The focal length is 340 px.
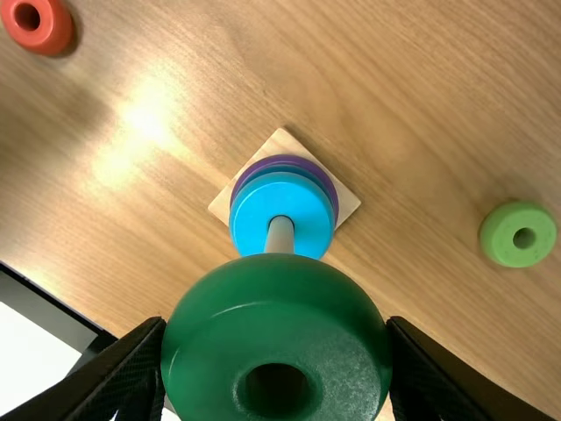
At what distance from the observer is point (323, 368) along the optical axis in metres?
0.077

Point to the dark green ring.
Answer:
[263, 310]

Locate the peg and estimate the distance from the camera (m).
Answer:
(280,235), 0.174 m

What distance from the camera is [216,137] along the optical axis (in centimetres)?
26.5

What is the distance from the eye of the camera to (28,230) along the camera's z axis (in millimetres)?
290

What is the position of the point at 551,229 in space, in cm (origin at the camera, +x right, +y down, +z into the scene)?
(21.0, 1.3, 25.6)

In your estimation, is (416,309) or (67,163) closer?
(67,163)

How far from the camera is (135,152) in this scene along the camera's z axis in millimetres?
270

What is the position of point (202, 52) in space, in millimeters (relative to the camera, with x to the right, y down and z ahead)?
(-53, -118, 249)

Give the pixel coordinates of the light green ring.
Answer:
(503,248)

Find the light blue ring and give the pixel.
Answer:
(256, 215)

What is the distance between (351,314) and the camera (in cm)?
7.7

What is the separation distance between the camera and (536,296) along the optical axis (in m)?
0.292

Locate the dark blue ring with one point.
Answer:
[282, 167]

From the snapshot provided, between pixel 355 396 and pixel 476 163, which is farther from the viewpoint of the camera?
pixel 476 163

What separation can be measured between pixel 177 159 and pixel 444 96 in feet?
0.688

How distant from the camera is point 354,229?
281mm

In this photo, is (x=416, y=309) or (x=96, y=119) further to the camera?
(x=416, y=309)

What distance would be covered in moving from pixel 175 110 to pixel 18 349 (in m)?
0.281

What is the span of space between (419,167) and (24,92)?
1.027ft

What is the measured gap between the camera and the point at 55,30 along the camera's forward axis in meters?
0.232

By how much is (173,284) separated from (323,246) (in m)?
0.157
